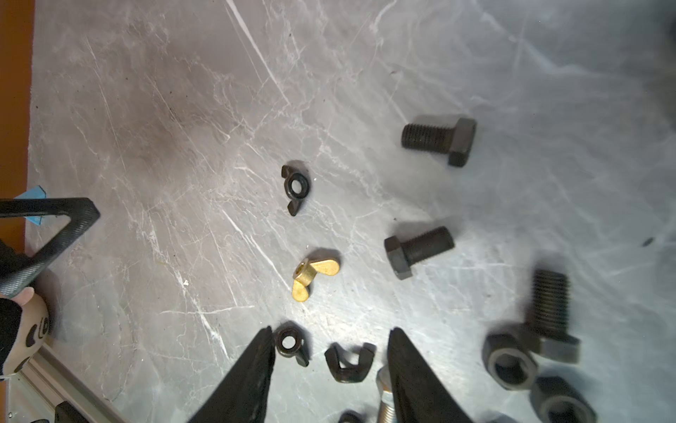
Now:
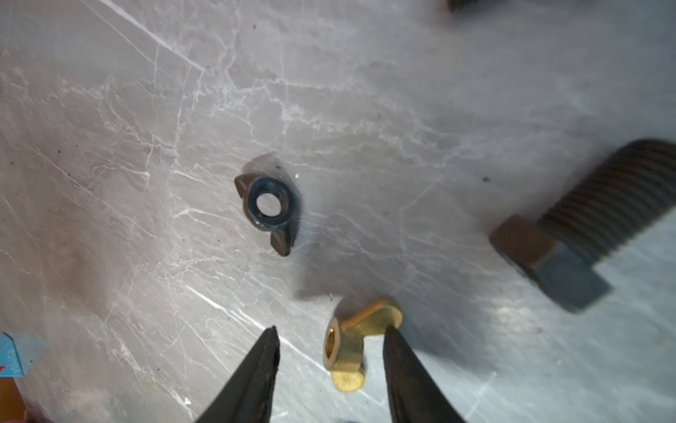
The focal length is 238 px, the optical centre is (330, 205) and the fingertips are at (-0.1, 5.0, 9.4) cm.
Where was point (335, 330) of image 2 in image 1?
[304, 264]
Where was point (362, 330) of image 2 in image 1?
[317, 269]
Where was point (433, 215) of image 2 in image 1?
[368, 226]
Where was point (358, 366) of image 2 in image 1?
[307, 284]
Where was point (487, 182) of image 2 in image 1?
[395, 220]
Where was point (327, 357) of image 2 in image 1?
[293, 275]
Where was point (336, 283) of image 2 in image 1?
[312, 240]
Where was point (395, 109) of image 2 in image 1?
[371, 171]
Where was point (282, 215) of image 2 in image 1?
[301, 195]
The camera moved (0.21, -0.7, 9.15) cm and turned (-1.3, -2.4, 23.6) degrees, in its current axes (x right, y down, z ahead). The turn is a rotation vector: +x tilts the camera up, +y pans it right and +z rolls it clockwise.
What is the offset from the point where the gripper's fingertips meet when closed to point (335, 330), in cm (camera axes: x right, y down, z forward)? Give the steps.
Match in image 1: (304, 264)
Lens distortion: small
With the camera's turn undone = (304, 264) rotated by (1.3, 2.4, -23.6) degrees = (338, 262)
Shift in y = 262 - 330 = -68 px
Pixels from centre = 262 - 205 = 57 px
Depth = (focal length * move down - pixels from centre * move ahead) / shift = (238 * (-0.7) - 57 * 9.15) / (-68) = (-166.6 - 521.55) / (-68) = -688.15 / (-68) = 10.1 cm
Right of the camera ≈ 0.2 cm
Down from the camera ≈ 5.0 cm
From the fingertips = (right, down, depth) - fingertips = (0.2, 5.0, 10.1) - (-0.1, 5.0, 9.4) = (0.3, 0.0, 0.7) cm
Between the fingers? maybe
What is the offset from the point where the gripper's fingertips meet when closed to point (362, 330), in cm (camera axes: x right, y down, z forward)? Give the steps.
Match in image 1: (317, 269)
Lens distortion: small
With the camera's turn undone = (317, 269) rotated by (1.3, 2.4, -23.6) degrees = (352, 261)
Shift in y = 261 - 330 = -69 px
Pixels from centre = 261 - 205 = 56 px
Depth = (focal length * move down - pixels from centre * move ahead) / shift = (238 * (-0.7) - 56 * 9.15) / (-69) = (-166.6 - 512.4) / (-69) = -679 / (-69) = 9.8 cm
Right of the camera ≈ 1.3 cm
Down from the camera ≈ 4.8 cm
From the fingertips = (right, down, depth) - fingertips = (1.3, 4.8, 9.8) - (-0.1, 5.0, 9.4) = (1.4, -0.2, 0.4) cm
Between the fingers? yes
